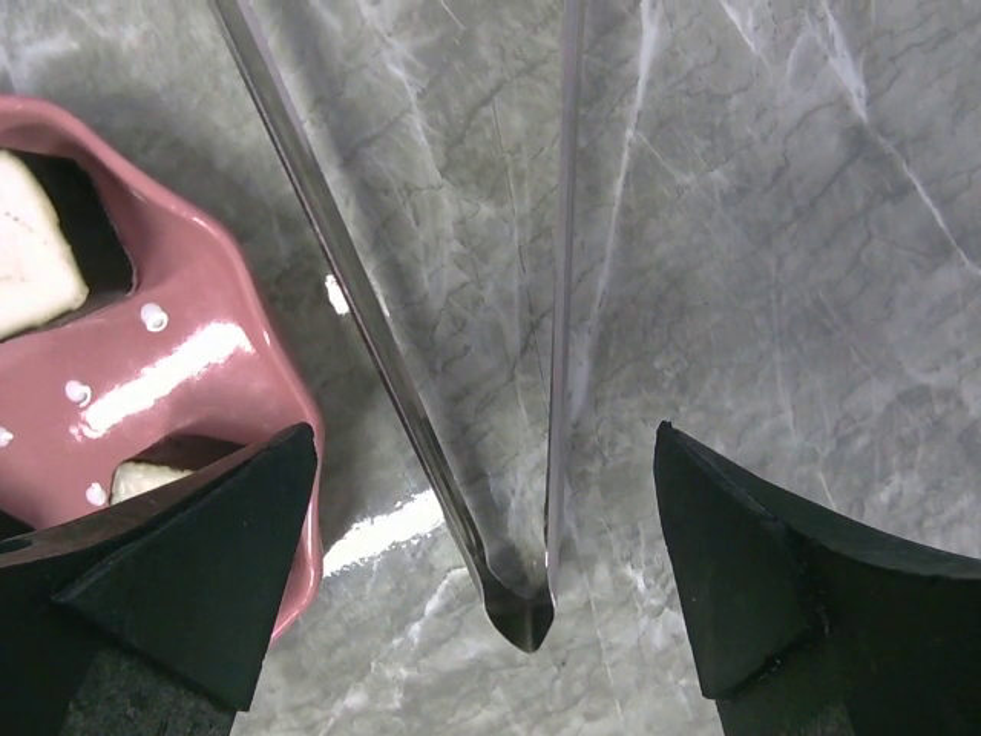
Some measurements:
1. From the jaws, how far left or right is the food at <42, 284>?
Roughly 0.106 m left.
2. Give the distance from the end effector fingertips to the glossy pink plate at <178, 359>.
That's about 0.091 m.
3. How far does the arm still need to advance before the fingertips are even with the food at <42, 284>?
About 0.025 m along the axis.
